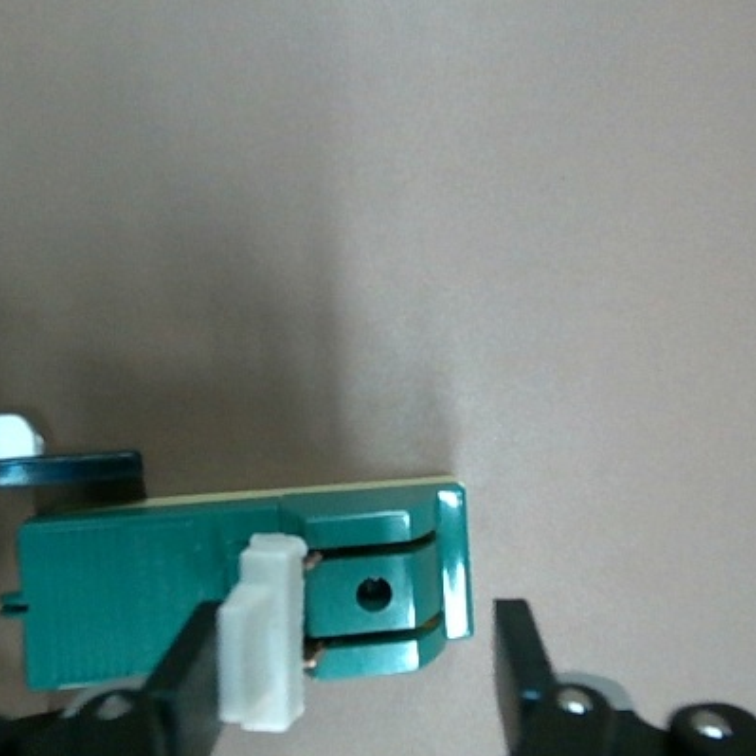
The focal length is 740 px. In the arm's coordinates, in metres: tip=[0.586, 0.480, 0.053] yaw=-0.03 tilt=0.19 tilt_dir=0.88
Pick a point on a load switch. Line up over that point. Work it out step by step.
Load switch: at (177, 588)
Going straight down, the gripper lands at: (357, 625)
Error right in the image: about -0.046 m
Error up in the image: about 0.008 m
Image right, in the arm's axes = (cos(yaw), sin(yaw)) = (cos(-0.03), sin(-0.03)) = (1.000, -0.030)
Image up, in the arm's axes = (-sin(yaw), cos(yaw)) = (0.030, 1.000)
Move = error right * image right + error up * image up = -0.046 * (1.000, -0.030) + 0.008 * (0.030, 1.000) = (-0.046, 0.009) m
New position = tip + move = (0.586, 0.480) + (-0.046, 0.009) = (0.540, 0.489) m
Length of the move = sqrt((-0.046)^2 + 0.009^2) = 0.047 m
Already lined up (within 0.02 m)? 0.047 >= 0.02, so no
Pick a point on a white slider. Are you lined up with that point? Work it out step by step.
White slider: at (266, 654)
Going straight down, the gripper lands at: (357, 625)
Error right in the image: about -0.020 m
Error up in the image: about 0.005 m, after correcting for the viewing angle (in raw pixels, the point is below the landing spot)
Image right, in the arm's axes = (cos(yaw), sin(yaw)) = (cos(-0.03), sin(-0.03)) = (1.000, -0.030)
Image up, in the arm's axes = (-sin(yaw), cos(yaw)) = (0.030, 1.000)
Move = error right * image right + error up * image up = -0.020 * (1.000, -0.030) + 0.005 * (0.030, 1.000) = (-0.020, 0.006) m
New position = tip + move = (0.586, 0.480) + (-0.020, 0.006) = (0.566, 0.486) m
Length of the move = sqrt((-0.020)^2 + 0.006^2) = 0.021 m
Lined up (within 0.02 m)? 0.021 >= 0.02, so no
